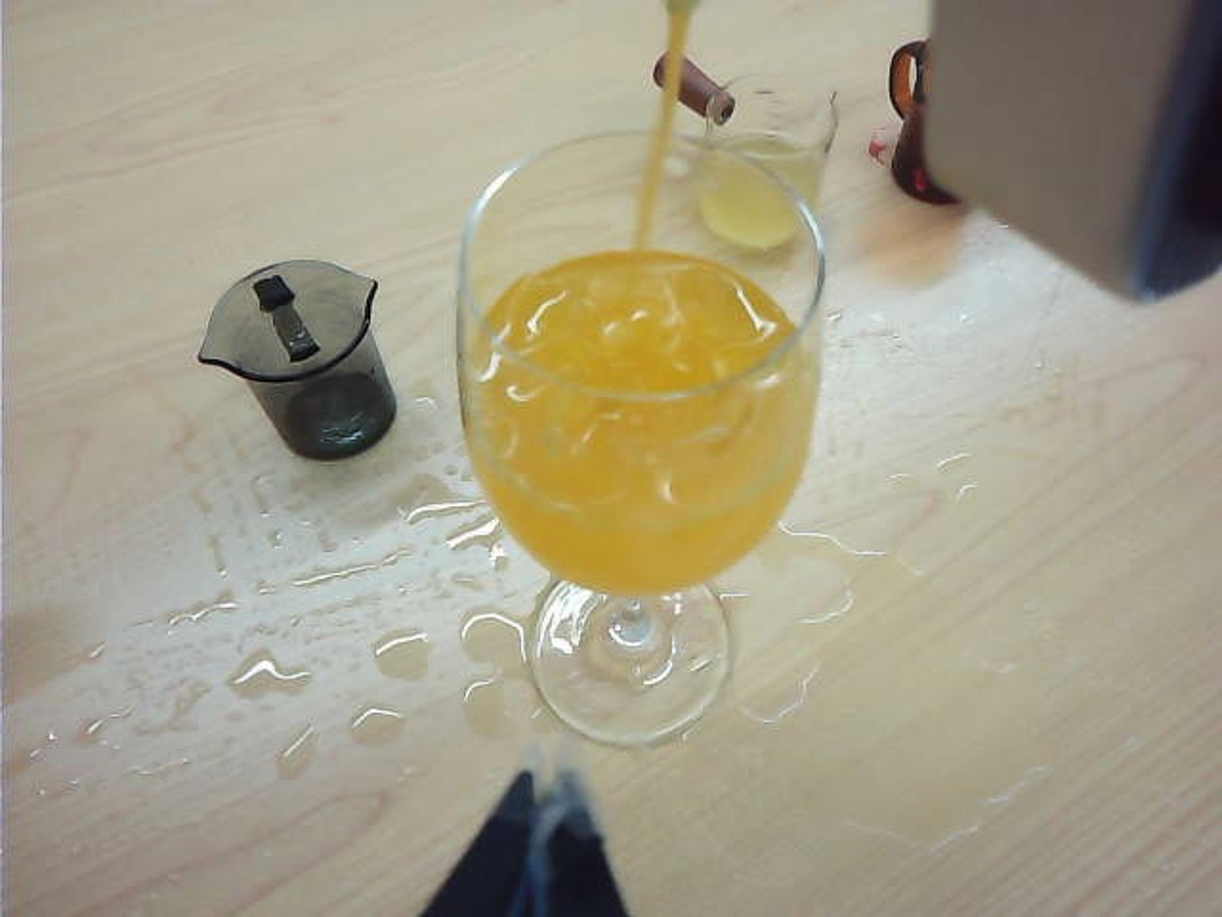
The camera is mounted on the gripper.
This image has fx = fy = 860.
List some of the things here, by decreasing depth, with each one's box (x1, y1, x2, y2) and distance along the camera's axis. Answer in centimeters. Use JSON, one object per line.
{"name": "amber glass mug", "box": [888, 40, 957, 204], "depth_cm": 43.2}
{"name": "clear wine glass", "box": [458, 134, 825, 745], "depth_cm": 16.3}

